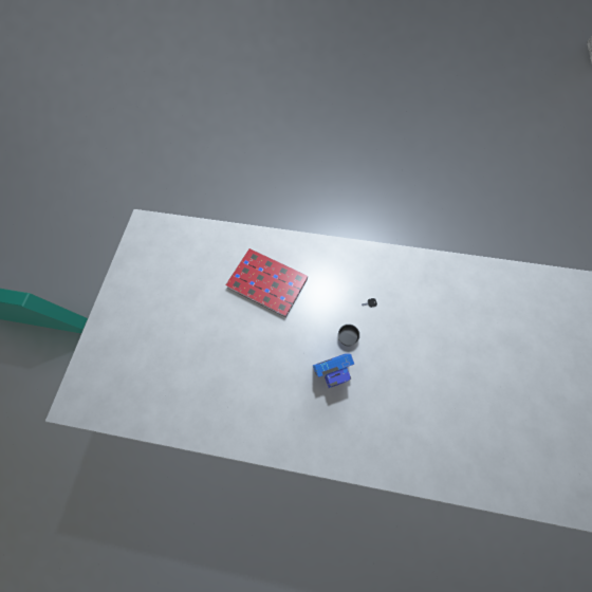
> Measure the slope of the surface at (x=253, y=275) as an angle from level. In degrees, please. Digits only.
0
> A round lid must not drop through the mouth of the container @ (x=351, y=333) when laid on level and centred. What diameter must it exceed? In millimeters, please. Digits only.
57
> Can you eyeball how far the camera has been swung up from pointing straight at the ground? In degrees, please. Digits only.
21
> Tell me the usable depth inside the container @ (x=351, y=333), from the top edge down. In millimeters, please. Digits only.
24
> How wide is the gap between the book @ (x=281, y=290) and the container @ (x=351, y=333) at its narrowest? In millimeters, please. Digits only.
150
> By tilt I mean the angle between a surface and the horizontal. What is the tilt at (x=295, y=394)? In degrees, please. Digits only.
0
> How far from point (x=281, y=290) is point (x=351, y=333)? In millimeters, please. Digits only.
233
